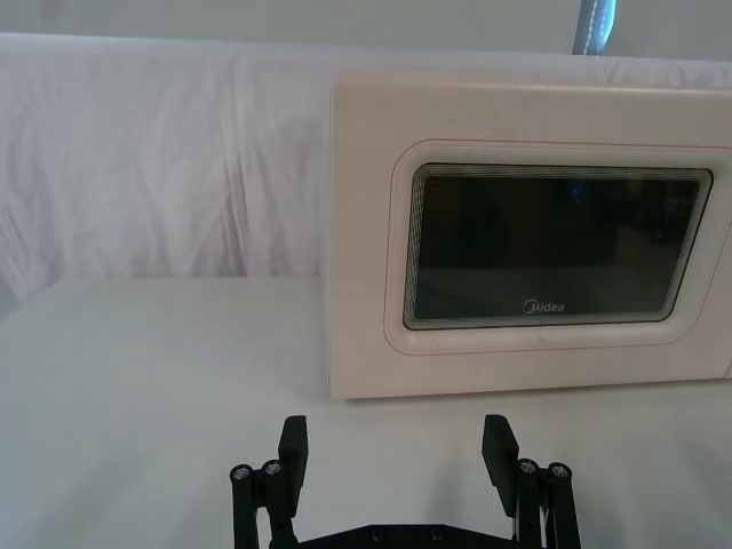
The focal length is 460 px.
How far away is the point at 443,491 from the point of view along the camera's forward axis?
0.31 meters

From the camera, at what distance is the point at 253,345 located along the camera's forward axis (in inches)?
18.66

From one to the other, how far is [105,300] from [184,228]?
157 mm

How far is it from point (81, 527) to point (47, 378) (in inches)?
7.48

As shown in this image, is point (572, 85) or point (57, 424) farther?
point (57, 424)

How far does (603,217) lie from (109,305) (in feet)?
1.77

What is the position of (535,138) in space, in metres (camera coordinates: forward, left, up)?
(0.299, -0.110, 0.091)

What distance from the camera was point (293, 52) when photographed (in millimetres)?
611

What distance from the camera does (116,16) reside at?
30.12 inches

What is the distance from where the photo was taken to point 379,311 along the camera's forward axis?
1.100 ft

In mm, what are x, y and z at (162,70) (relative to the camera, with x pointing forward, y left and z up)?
(592, 272, 271)

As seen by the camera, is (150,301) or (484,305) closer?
(484,305)

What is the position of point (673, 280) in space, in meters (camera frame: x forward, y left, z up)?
(0.371, -0.251, -0.004)

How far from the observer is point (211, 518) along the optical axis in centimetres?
28.5

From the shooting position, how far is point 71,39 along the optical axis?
0.57 metres

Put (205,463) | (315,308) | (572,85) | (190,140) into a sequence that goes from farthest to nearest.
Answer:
(190,140)
(315,308)
(205,463)
(572,85)

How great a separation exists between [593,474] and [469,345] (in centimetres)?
12.3

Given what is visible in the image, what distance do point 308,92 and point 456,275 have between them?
1.326 feet

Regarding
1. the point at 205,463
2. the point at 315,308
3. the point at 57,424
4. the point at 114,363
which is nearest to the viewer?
the point at 205,463

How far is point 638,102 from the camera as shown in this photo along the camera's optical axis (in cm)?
30.1

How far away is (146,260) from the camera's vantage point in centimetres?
68.0

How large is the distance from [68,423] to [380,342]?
259 mm

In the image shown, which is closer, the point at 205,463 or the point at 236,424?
the point at 205,463
